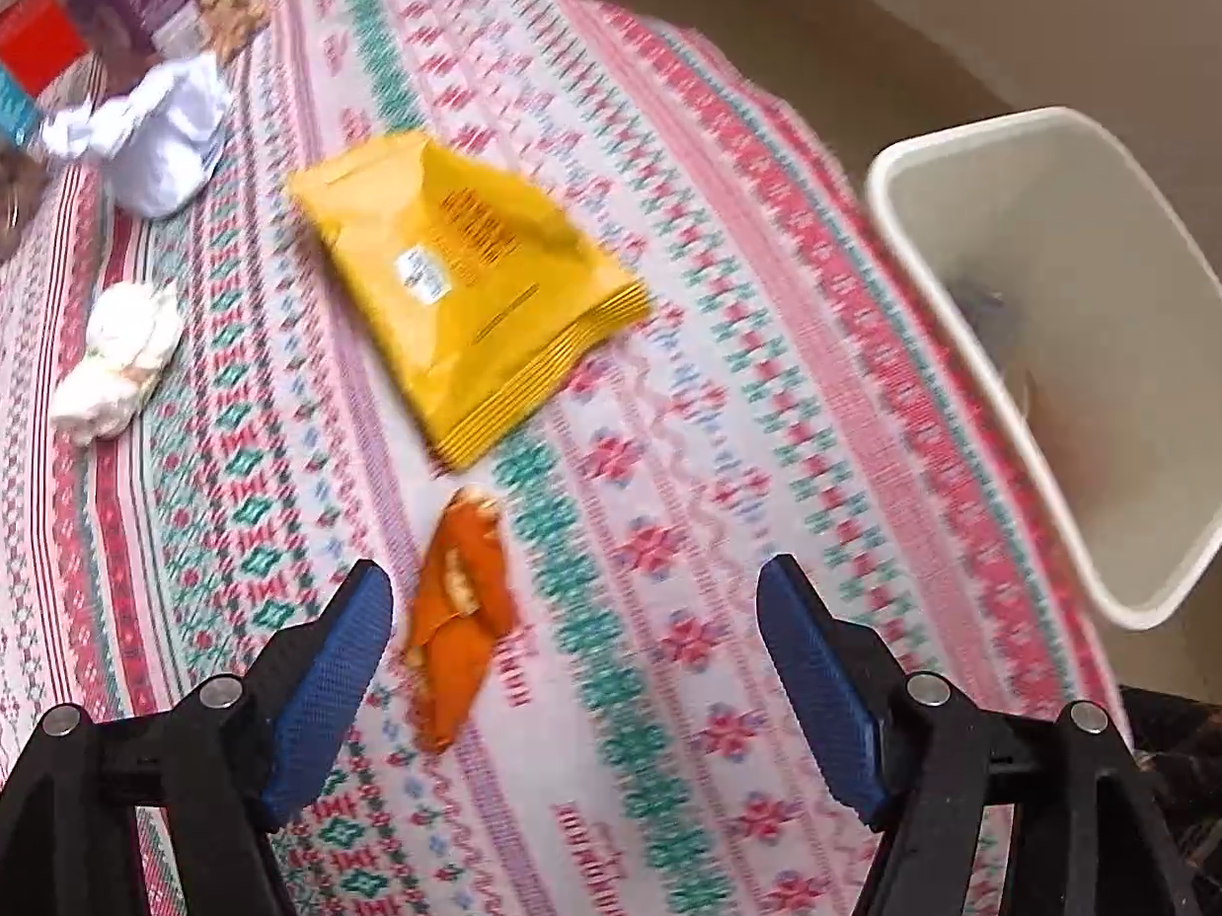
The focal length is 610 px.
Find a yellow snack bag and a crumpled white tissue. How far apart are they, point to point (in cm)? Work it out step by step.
Yellow snack bag: at (470, 285), depth ~ 19.3 cm
Crumpled white tissue: at (119, 364), depth ~ 17.8 cm
Offset in the image plane ~ 13.6 cm
Depth offset = 19.3 - 17.8 = 1.5 cm
Distance = sqrt(offset in the image plane**2 + depth offset**2) = sqrt(13.6**2 + 1.5**2) = 13.7 cm
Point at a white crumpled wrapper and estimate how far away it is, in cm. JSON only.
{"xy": [159, 132], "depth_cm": 21.2}
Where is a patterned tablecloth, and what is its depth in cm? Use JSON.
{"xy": [687, 394], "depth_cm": 18.6}
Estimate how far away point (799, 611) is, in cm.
9.2
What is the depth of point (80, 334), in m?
0.218
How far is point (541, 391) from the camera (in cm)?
17.8
